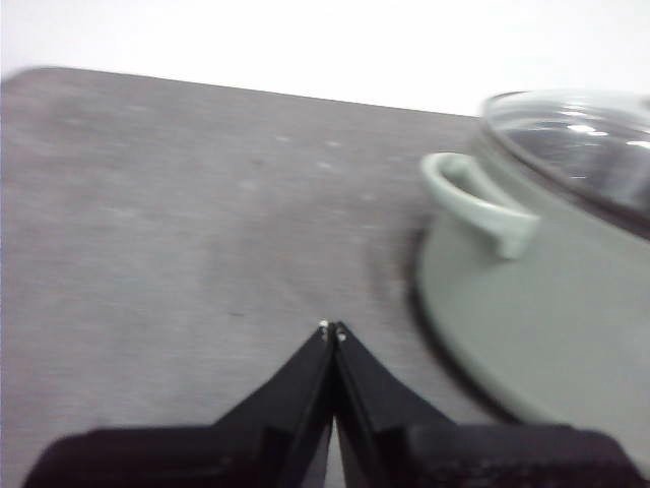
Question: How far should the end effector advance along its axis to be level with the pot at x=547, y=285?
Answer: 7.9 cm.

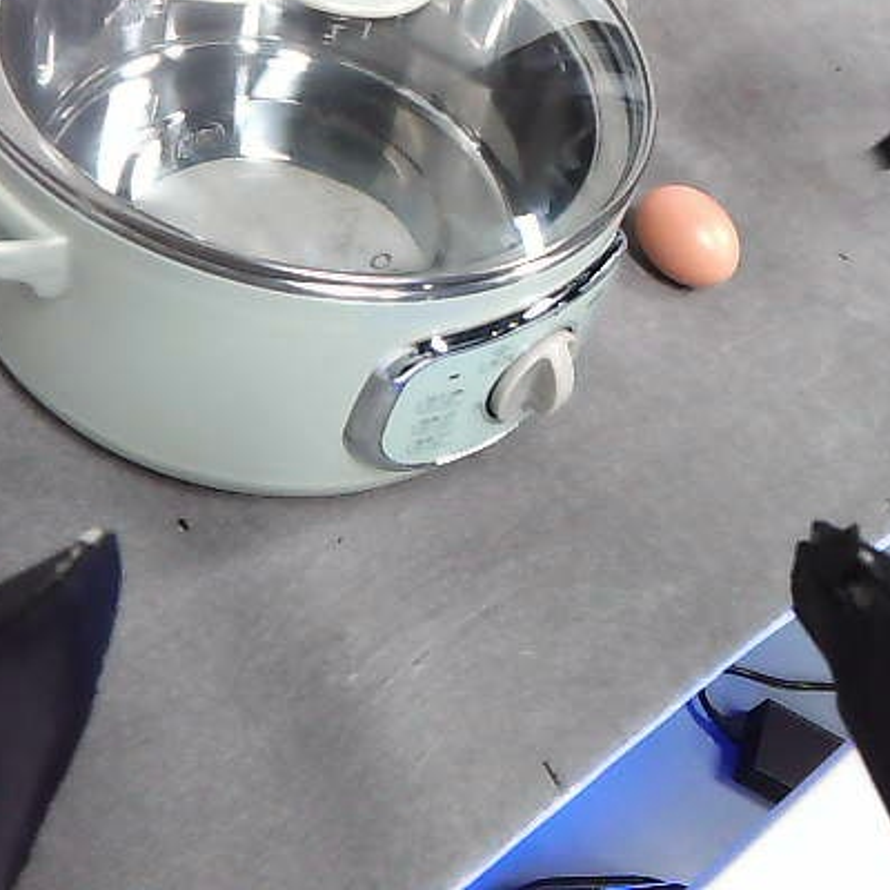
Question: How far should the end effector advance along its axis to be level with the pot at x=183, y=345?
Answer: 16.4 cm.

